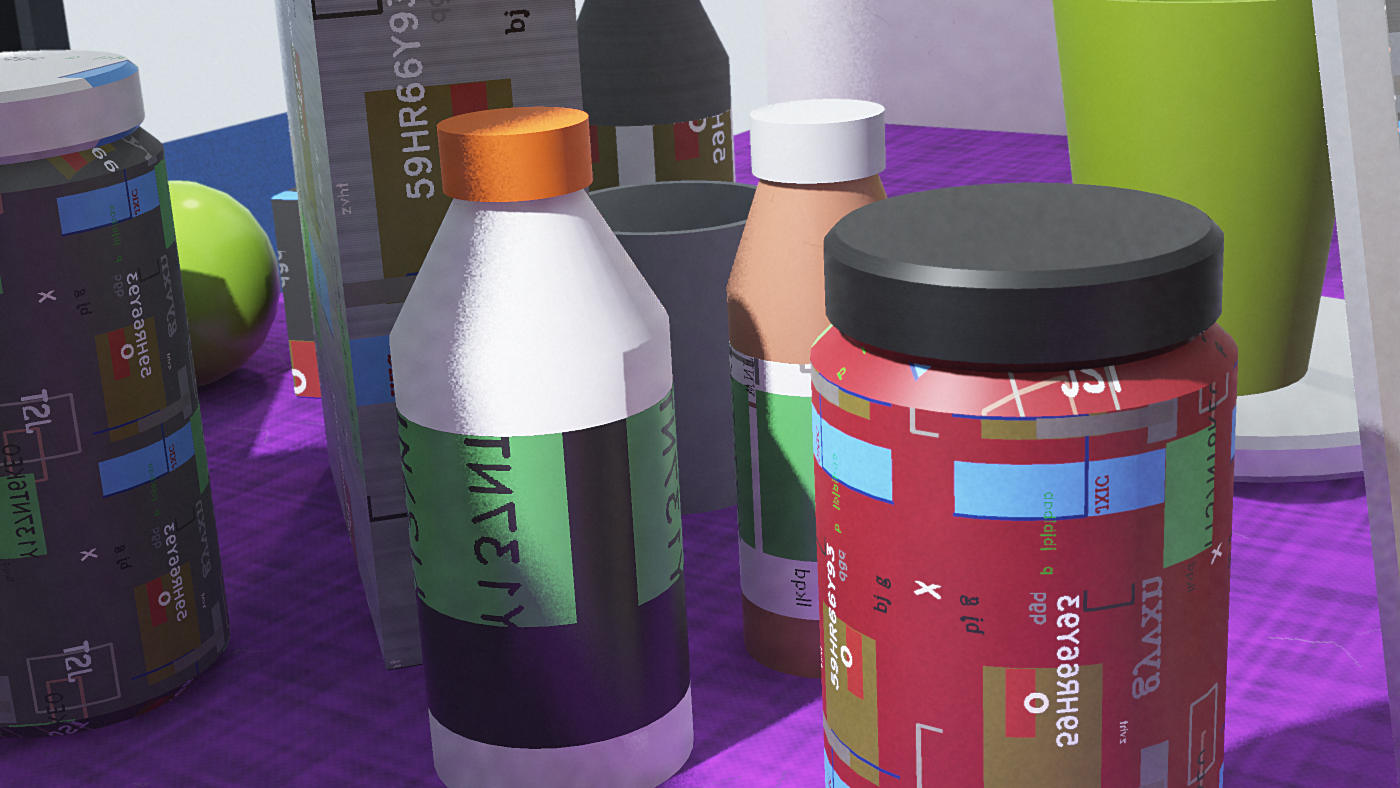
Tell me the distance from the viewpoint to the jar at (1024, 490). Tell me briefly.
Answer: Depth: 28.1 cm.
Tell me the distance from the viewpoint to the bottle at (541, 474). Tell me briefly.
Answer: Depth: 38.2 cm.
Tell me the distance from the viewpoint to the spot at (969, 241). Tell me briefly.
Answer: Depth: 29.3 cm.
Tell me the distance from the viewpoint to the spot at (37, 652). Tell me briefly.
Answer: Depth: 43.6 cm.
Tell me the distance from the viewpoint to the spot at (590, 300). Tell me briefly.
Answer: Depth: 38.1 cm.
